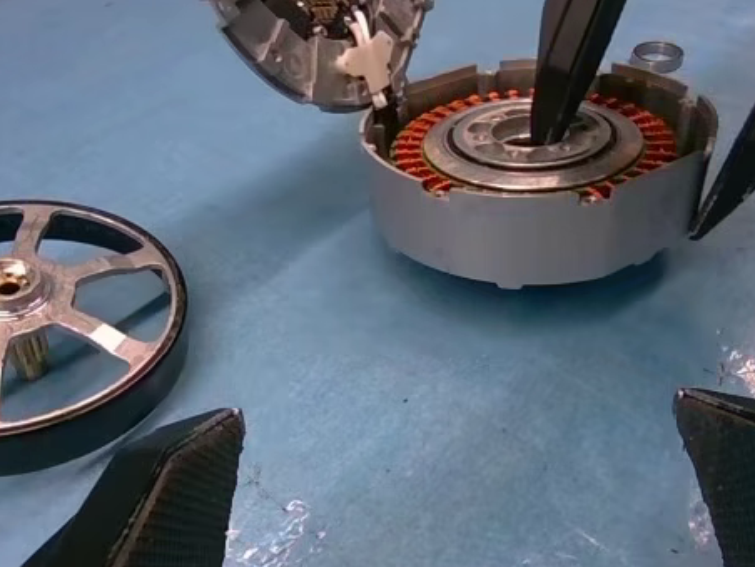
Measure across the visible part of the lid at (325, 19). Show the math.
Physical size ≈ 5.4 cm
Edge pixels: (219, 19), (423, 19)
Size in pixels = 423 - 219 = 204 px
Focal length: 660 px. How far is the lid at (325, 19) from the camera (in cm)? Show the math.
Distance from the camera = focal length * physical size / size in pixels = 660 * 5.4 / 204 = 17.5 cm
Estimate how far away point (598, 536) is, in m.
0.138
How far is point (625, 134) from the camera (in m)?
0.185
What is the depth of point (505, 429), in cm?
15.8
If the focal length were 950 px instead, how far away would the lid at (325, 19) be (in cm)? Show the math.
Distance from the camera = focal length * physical size / size in pixels = 950 * 5.4 / 204 = 25.1 cm
